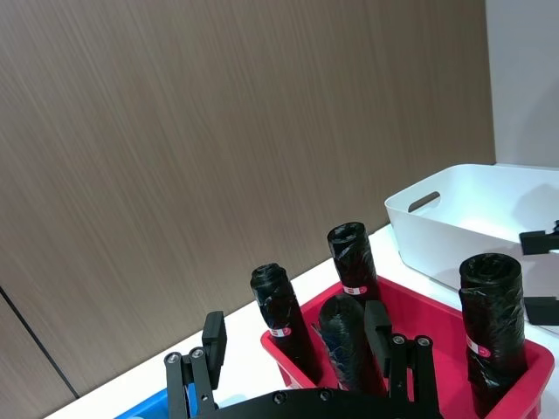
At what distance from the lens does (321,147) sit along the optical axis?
24.57 inches

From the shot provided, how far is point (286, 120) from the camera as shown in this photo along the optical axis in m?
0.583

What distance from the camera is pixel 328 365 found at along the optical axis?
0.429 meters

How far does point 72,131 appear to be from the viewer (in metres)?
0.448

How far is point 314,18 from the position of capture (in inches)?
22.51

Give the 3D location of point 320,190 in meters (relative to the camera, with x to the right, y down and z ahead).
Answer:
(0.075, -0.027, 0.640)

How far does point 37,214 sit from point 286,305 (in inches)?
13.71

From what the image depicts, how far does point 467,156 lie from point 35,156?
0.845 metres

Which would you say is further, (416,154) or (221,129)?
(416,154)

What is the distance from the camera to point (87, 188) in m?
0.469

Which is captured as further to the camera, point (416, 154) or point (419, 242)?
point (416, 154)

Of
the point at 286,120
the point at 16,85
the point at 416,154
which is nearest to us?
the point at 16,85

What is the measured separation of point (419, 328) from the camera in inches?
16.24

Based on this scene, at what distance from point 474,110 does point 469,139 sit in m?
0.066

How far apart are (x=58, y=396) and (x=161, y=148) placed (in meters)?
0.393

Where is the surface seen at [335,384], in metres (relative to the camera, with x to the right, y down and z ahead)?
(0.065, 0.211, 0.402)

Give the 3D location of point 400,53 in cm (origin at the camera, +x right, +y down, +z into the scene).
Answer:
(23.3, -29.5, 66.5)

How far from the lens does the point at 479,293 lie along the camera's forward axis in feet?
0.851

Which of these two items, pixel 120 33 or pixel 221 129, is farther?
pixel 221 129

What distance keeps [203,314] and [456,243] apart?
40.6 cm

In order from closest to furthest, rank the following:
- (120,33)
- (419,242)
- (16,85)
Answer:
(16,85), (120,33), (419,242)

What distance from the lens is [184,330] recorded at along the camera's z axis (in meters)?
0.569

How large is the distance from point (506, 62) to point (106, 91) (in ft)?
2.630
